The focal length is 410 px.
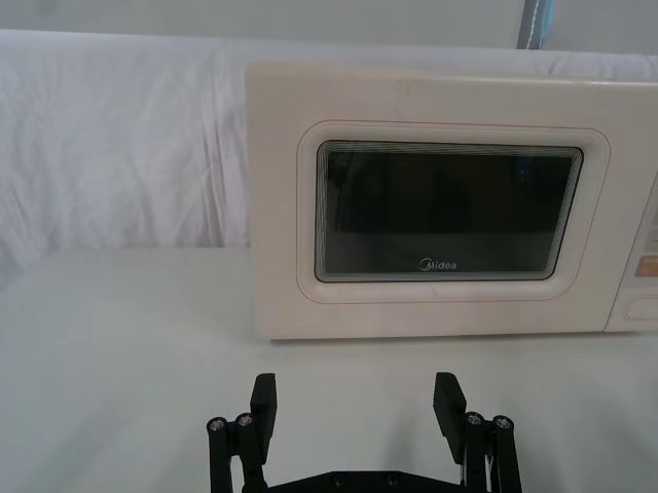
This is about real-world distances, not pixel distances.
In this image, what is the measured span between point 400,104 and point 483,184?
0.102 m

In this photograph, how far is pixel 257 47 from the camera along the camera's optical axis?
1.986 ft

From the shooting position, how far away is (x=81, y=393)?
0.343m

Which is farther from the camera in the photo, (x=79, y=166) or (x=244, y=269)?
(x=79, y=166)

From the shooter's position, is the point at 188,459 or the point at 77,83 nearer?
the point at 188,459

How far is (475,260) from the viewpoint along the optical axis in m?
0.373

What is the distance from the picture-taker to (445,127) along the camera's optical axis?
31.6cm

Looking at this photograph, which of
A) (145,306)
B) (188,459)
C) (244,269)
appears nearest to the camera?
(188,459)

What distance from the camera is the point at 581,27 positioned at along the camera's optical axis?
862mm

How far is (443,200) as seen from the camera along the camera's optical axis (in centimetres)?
34.6

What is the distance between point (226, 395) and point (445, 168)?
0.866 feet

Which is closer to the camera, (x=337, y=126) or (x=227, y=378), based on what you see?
(x=337, y=126)

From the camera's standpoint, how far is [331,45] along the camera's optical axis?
0.618 metres

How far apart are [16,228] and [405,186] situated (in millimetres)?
658

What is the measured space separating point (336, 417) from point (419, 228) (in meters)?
0.171

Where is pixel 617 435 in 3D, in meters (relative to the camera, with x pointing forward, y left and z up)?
(0.309, -0.218, -0.145)

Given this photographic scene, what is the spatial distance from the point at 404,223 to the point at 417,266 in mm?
45

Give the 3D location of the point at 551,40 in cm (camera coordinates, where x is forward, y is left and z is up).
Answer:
(86.6, -47.1, 44.5)

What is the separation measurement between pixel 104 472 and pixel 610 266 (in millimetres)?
454

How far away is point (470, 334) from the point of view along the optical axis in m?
0.397

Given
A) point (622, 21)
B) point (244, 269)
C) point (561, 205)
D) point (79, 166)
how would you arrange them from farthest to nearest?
1. point (622, 21)
2. point (79, 166)
3. point (244, 269)
4. point (561, 205)

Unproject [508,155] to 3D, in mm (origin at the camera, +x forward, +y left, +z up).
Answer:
(334, -145, 76)

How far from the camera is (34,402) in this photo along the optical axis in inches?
13.14
